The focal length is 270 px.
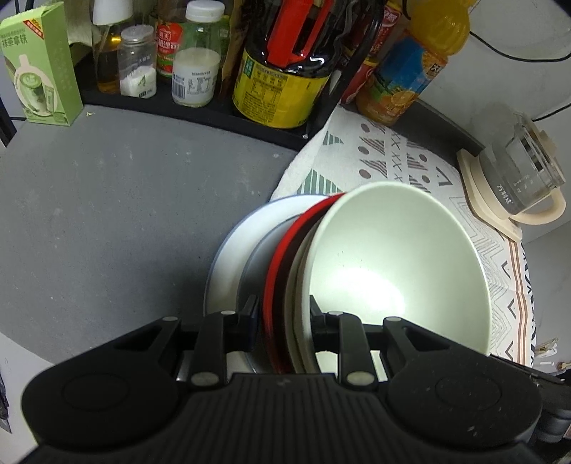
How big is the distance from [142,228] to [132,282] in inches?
2.01

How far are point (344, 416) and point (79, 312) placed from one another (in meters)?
0.23

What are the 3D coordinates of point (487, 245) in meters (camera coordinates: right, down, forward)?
(0.371, 0.016, 0.377)

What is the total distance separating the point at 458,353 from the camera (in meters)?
0.06

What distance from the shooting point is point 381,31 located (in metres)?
0.26

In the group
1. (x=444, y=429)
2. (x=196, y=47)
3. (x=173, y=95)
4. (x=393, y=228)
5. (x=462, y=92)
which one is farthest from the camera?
(x=462, y=92)

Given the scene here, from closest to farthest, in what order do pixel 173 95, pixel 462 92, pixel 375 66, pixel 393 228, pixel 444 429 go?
pixel 444 429, pixel 393 228, pixel 173 95, pixel 375 66, pixel 462 92

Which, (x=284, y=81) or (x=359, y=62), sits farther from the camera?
(x=284, y=81)

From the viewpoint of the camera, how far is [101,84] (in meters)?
0.24

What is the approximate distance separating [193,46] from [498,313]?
1.913 ft

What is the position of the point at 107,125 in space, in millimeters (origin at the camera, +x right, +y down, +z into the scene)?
(-212, -135, 248)

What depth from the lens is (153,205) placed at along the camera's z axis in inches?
9.21

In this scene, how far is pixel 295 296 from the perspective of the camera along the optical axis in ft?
0.37

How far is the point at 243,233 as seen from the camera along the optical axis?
0.20 m

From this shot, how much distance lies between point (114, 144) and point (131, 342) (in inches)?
10.28

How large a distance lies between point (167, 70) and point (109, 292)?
267 millimetres

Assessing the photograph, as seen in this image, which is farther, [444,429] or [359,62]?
[359,62]

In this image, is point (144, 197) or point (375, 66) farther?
point (375, 66)

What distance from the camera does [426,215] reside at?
162mm

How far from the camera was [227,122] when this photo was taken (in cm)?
28.0

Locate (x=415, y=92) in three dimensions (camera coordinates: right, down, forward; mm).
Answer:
(198, -216, 318)

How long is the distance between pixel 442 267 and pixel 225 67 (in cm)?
29.9

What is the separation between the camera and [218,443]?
38 millimetres
